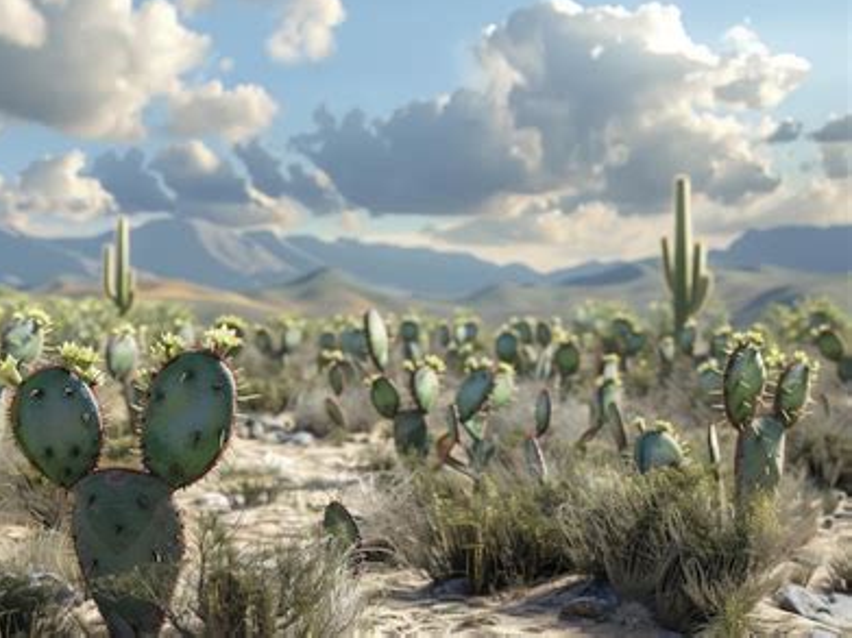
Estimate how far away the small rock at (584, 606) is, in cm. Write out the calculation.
Opposite edges: (562, 605), (615, 609)
Actual size ~ 24.0 cm
Apparent size = sqrt((615 - 562)**2 + (609 - 605)**2) = 53 px
Focal length ~ 1100 px
Distance from the camera = focal length * actual size / apparent size = 1100 * 24.0 / 53 = 498.1 cm
